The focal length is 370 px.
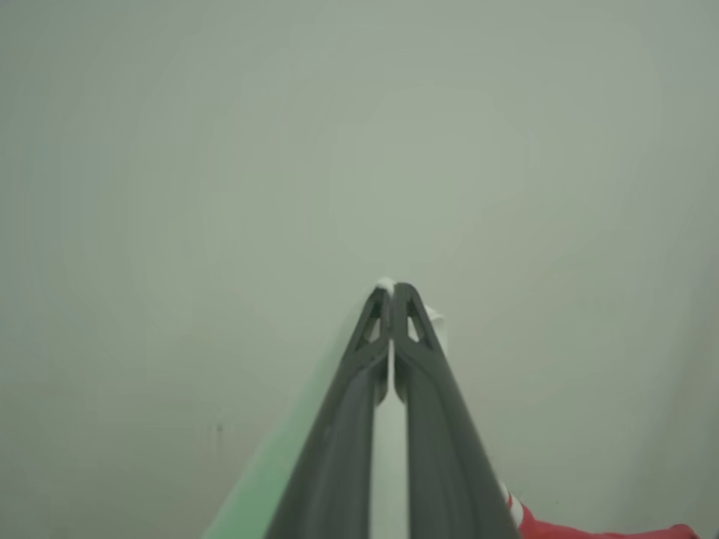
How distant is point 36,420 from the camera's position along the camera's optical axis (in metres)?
0.28

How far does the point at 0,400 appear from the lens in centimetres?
27.4

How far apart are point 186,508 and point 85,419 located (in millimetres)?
127

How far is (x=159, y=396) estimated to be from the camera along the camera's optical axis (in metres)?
0.32

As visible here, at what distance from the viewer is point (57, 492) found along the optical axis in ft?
0.96

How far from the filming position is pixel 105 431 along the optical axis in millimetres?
304

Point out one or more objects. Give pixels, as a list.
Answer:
- pale green strip [280,465]

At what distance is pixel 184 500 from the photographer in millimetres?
335

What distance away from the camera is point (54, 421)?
0.29 m

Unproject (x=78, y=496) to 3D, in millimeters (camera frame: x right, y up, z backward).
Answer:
(-237, -191, -299)

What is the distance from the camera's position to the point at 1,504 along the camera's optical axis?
0.28 m

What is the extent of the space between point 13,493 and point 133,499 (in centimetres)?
8.8

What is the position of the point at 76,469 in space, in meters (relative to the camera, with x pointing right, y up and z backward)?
(-0.235, -0.166, -0.297)
